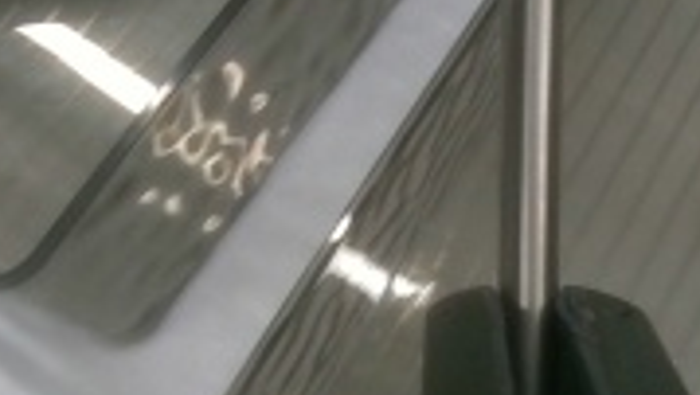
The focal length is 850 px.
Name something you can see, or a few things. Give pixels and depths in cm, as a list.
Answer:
- thin metal utensil (525, 64): 9.1 cm

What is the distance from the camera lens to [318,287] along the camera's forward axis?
16.1 centimetres

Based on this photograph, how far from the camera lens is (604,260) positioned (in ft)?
0.768

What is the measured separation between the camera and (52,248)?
167 millimetres

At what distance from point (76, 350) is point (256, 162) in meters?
0.071

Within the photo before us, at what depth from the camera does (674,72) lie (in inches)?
9.90

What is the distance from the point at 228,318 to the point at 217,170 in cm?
4.7

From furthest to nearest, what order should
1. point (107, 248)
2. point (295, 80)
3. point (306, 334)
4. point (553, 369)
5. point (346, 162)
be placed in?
point (346, 162)
point (295, 80)
point (107, 248)
point (306, 334)
point (553, 369)

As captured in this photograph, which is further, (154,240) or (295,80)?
(295,80)

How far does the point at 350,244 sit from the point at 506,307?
0.255 feet

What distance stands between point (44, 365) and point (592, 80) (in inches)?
6.87

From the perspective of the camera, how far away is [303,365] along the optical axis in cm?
16.3

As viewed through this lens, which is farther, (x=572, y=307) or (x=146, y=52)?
(x=146, y=52)

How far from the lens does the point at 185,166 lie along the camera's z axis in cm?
19.8

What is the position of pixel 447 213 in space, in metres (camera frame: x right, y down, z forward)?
(0.028, 0.005, 0.241)

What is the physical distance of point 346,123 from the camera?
253 mm

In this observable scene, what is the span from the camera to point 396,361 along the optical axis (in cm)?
22.8

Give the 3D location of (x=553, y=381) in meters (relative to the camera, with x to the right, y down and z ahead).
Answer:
(0.022, 0.020, 0.089)
